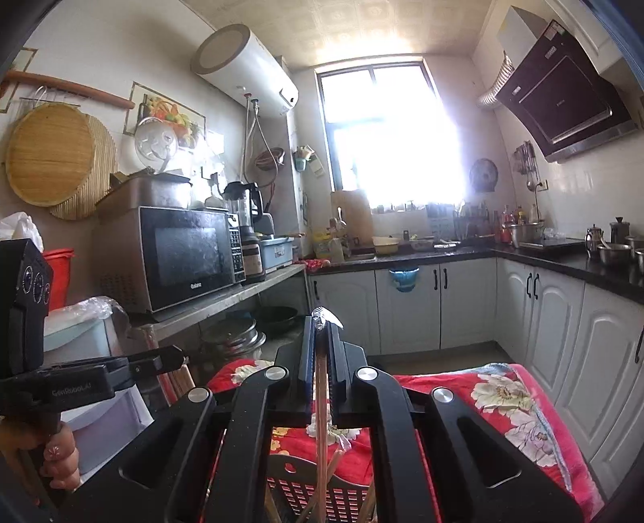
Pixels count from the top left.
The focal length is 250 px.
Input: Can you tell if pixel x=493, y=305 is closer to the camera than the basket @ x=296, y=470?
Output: No.
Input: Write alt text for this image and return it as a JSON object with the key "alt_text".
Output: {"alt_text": "View past black gripper jaws into a sunlit kitchen with a window, an angled range hood, a wall-mounted water heater and a microwave."}
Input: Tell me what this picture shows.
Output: A bright kitchen with pale cabinets, dark countertops, a microwave on a metal shelf and a table with a red cloth, seen from behind a black gripper.
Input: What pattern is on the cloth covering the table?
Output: It has a pattern of large pale flowers.
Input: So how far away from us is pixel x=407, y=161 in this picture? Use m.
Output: 1.93 meters.
